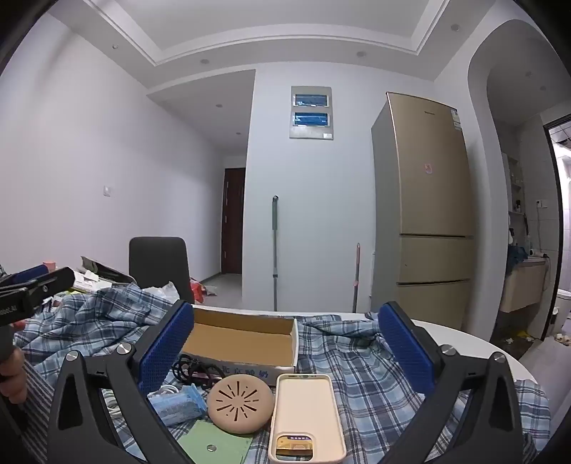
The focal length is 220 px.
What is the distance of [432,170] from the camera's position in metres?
0.933

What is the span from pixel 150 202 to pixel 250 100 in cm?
164.1

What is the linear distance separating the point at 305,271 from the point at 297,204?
47.4 centimetres

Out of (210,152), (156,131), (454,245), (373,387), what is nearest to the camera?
(373,387)

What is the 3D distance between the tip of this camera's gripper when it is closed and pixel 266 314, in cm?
48.2

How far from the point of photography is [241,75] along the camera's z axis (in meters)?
1.637

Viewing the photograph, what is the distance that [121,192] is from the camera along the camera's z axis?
1631 mm

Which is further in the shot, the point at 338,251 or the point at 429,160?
the point at 338,251

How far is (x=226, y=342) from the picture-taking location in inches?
15.21

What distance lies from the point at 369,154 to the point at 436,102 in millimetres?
664

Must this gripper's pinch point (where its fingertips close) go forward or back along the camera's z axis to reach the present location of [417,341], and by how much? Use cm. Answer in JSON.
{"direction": "back", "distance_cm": 5.9}

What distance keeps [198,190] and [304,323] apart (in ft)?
10.842

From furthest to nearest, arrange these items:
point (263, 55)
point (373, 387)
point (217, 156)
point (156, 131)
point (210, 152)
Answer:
point (217, 156) → point (210, 152) → point (156, 131) → point (263, 55) → point (373, 387)

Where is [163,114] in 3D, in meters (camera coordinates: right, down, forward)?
(-1.484, -1.518, 2.077)

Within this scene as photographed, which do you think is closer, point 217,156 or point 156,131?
point 156,131

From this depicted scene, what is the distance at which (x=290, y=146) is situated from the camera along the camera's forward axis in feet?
4.975

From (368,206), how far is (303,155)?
593mm

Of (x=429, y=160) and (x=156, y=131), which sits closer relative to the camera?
(x=429, y=160)

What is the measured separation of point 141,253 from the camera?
1012 millimetres

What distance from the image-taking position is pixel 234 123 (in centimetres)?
282.6

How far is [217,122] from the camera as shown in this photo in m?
2.732

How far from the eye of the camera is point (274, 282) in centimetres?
152.0

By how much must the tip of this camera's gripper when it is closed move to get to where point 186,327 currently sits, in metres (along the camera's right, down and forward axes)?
(-0.051, 0.009, -0.033)

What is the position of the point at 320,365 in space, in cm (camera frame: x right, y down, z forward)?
(6.2, 21.6, 32.6)

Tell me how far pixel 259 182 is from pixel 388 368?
1.454 meters

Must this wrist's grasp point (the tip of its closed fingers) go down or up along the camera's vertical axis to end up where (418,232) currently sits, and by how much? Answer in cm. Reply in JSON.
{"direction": "up", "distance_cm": 6.7}

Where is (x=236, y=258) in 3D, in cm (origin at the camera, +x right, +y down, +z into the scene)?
(-95.7, 39.3, 428.9)
